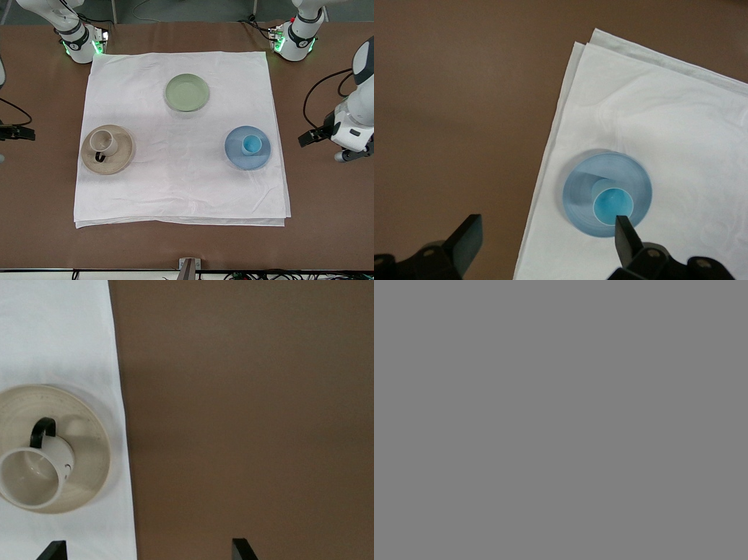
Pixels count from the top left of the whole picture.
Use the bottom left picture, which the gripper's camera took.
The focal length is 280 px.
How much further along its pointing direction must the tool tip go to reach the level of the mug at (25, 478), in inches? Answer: 12.2
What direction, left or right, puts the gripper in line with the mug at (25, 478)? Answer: left
